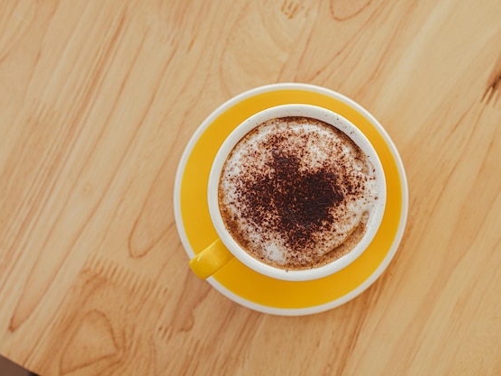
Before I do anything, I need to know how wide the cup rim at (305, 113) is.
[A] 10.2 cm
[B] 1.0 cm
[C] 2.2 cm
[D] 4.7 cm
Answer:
A
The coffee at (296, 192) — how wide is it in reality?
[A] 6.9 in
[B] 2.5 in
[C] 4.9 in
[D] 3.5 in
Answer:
D
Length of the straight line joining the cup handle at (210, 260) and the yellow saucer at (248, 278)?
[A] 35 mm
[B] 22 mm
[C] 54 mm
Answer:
C
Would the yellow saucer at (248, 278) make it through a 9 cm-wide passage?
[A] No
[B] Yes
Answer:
A
